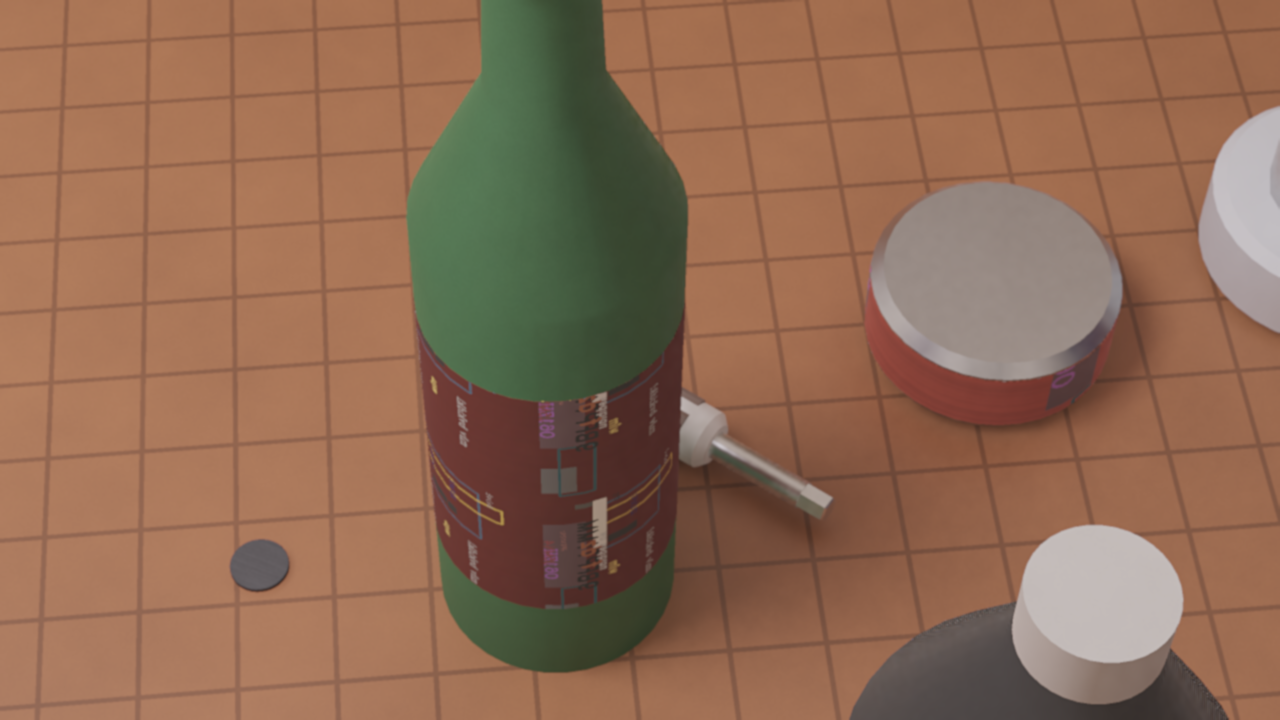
viewer distance to the can located at column 992, row 303 = 0.884 meters
distance camera to the point at column 627, row 696 = 0.834 meters
the coin located at column 259, row 565 distance to camera = 0.859 meters
